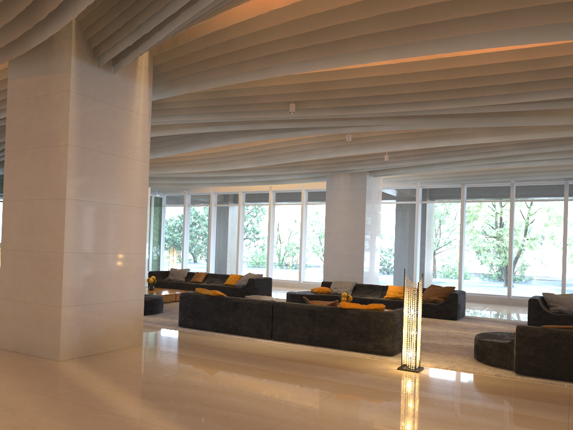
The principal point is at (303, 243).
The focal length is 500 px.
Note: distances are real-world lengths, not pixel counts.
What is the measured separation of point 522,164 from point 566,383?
24.2 ft

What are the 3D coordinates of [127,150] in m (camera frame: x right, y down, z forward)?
(-2.31, -1.21, 6.49)

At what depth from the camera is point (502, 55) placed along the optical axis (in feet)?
20.6

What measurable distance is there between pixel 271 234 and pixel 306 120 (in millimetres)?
9986

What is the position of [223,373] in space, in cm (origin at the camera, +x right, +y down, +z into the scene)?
(-88, 142, 544)

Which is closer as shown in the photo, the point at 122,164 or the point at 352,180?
the point at 122,164

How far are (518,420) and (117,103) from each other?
5738mm

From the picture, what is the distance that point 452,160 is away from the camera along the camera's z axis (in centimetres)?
1130

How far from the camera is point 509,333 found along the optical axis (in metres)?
6.75

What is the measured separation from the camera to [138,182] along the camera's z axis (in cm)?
666

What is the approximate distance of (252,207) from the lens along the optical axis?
61.9 feet

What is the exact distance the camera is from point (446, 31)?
5.03 meters

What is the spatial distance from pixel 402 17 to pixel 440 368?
13.1 ft

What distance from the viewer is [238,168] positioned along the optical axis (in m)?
13.4

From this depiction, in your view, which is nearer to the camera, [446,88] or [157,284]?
[446,88]

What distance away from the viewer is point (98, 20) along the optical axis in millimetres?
5572

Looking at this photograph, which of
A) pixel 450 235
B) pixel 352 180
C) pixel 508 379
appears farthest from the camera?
pixel 450 235

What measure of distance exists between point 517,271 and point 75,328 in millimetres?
12260

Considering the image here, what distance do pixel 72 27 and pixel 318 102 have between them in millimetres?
3502

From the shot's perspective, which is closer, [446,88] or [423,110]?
[446,88]

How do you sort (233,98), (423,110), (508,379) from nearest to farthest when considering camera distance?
(508,379) < (423,110) < (233,98)

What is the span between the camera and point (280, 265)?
18.2 m

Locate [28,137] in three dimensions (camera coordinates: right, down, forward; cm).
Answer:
(-338, -130, 610)
